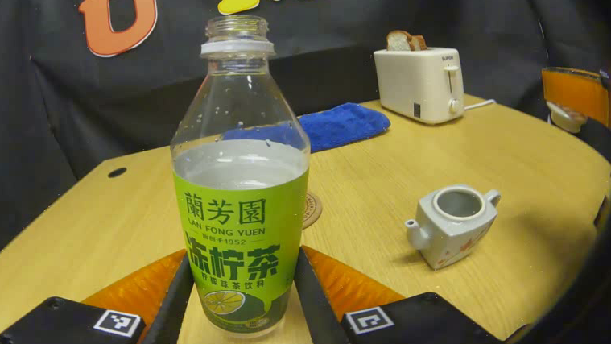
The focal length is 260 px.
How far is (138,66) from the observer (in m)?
0.501

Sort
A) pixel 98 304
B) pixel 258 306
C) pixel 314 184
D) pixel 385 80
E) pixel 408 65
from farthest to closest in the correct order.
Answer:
1. pixel 385 80
2. pixel 408 65
3. pixel 314 184
4. pixel 258 306
5. pixel 98 304

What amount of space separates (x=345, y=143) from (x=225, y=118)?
369 mm

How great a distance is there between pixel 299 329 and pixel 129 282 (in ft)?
0.401

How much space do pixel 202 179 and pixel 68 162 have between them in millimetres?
849

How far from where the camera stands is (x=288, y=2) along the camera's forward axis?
47.1 cm

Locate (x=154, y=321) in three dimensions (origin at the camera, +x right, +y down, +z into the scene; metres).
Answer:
(-0.050, 0.067, 0.069)

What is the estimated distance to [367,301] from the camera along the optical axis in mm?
95

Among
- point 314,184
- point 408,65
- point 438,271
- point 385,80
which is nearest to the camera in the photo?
point 438,271

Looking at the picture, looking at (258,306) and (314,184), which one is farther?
(314,184)

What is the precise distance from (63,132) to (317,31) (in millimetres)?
814

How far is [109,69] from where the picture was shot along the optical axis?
0.489 m

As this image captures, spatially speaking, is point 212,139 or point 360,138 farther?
point 360,138

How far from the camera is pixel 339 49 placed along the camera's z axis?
1.757 feet

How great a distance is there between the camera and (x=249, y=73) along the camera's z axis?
0.298ft

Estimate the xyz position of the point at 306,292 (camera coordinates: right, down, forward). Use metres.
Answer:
(0.004, 0.067, 0.114)

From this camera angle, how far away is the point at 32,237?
233 millimetres

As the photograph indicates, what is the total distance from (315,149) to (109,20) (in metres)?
0.677

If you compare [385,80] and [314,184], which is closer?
[314,184]

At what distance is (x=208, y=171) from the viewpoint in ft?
0.285

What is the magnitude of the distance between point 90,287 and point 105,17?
2.452 feet

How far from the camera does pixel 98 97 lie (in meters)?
0.513

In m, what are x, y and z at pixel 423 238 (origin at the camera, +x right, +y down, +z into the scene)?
(0.094, 0.059, 0.181)
